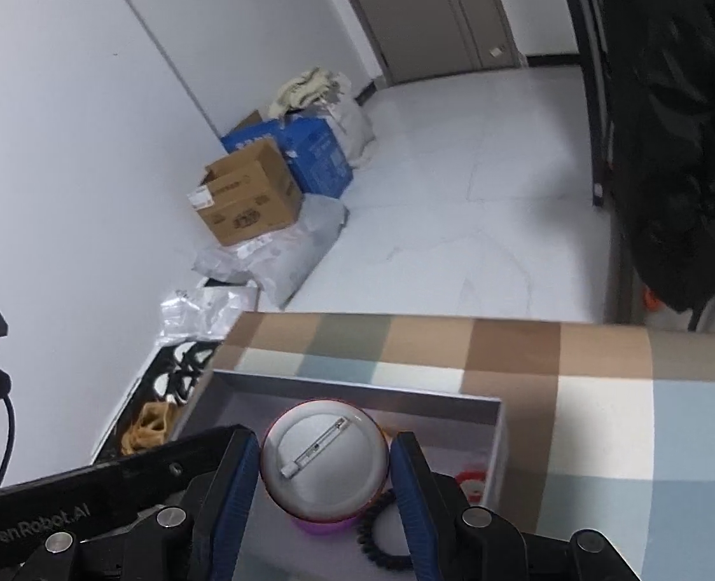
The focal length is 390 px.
Operator: Does pixel (458, 44) lie beyond 100 centimetres of the camera? Reply YES or NO.
Robot: YES.
Operator: Of the two, pixel (224, 560) and pixel (352, 575), which one is farther back?
Robot: Pixel (352, 575).
Operator: Distance of pixel (327, 175) from camera < 300 centimetres? Reply YES or NO.
Robot: YES.
Operator: Under 5.4 centimetres from the camera, pixel (205, 508)? Reply YES or NO.
Robot: NO.
Operator: what is distance of pixel (656, 274) to the camera
Robot: 34.1 centimetres.
